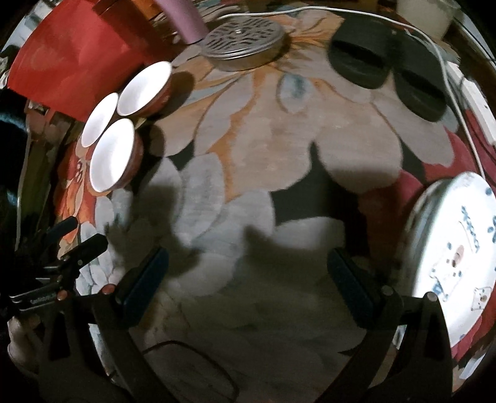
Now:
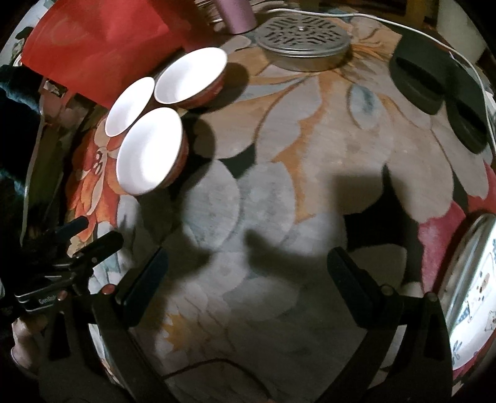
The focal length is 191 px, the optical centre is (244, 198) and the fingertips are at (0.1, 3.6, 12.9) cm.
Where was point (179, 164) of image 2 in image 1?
[133, 163]
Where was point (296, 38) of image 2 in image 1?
[231, 41]
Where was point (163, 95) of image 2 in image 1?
[123, 108]
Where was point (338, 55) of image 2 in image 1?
[272, 49]
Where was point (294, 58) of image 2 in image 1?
[229, 60]
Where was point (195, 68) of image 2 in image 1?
[149, 81]
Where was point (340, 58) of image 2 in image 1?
[276, 52]
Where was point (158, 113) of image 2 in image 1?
[118, 124]
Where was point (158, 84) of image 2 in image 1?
[120, 99]
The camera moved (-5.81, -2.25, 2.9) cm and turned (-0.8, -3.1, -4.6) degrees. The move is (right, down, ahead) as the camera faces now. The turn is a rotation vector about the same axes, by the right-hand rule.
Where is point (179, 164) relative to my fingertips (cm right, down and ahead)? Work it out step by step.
In image 1: (133, 163)
Lens distortion: too large to triangulate
Estimated depth ≈ 19.0 cm
Right of the camera ≈ -6.8 cm
Down from the camera ≈ -3.5 cm
Offset = (right, down, depth) - fingertips = (-6.8, -3.5, 19.0) - (0.1, 3.6, 12.9) = (-6.9, -7.1, 6.1) cm
Between the fingers? no
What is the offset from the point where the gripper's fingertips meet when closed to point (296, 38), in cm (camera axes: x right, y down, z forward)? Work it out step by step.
In image 1: (231, 41)
Lens distortion: too large to triangulate
Estimated depth ≈ 18.5 cm
Right of the camera ≈ 7.0 cm
Down from the camera ≈ -21.7 cm
Offset = (right, down, depth) - fingertips = (7.0, -21.7, 18.5) - (0.1, 3.6, 12.9) = (6.9, -25.3, 5.6) cm
Between the fingers? no
